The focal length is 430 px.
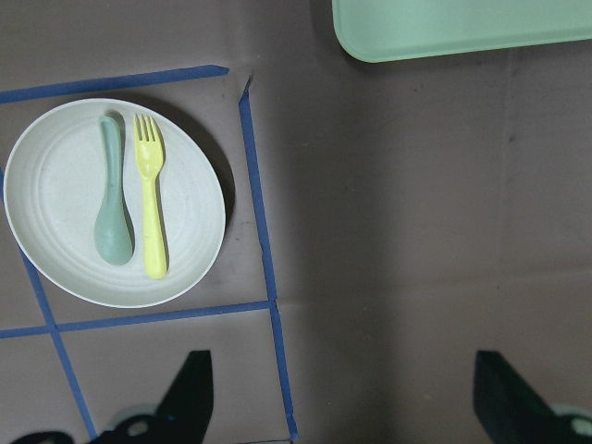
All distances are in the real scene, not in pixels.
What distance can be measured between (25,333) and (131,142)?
257 millimetres

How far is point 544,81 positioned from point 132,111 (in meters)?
0.374

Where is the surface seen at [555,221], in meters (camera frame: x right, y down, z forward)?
(0.259, 0.000, 0.444)

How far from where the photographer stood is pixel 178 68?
1.258 ft

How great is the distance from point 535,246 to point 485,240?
5.5cm

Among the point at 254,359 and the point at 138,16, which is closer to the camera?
the point at 138,16

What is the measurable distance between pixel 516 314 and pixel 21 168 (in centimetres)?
52.9

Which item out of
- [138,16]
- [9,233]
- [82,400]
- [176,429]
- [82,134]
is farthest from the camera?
[82,400]

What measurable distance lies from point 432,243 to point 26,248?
0.402 metres

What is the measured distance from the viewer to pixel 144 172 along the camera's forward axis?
0.401 meters

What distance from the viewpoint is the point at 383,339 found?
490mm

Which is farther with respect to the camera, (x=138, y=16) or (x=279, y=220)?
(x=279, y=220)

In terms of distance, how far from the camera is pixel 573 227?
44.7cm

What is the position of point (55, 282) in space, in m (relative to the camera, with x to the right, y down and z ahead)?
(-0.246, 0.060, 0.428)

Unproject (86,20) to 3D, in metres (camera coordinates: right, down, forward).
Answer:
(-0.185, -0.171, 0.367)

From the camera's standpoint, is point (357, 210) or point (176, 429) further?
point (357, 210)

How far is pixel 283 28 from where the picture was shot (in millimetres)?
372

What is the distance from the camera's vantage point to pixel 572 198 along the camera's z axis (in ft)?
1.429

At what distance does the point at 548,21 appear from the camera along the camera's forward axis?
0.374 m

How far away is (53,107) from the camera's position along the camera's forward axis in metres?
0.395

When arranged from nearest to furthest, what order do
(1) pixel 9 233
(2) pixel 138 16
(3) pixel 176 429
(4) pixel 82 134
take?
(3) pixel 176 429 → (2) pixel 138 16 → (4) pixel 82 134 → (1) pixel 9 233

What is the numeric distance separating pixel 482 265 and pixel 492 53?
21.2cm

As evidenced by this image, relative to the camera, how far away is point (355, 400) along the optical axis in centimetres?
52.0
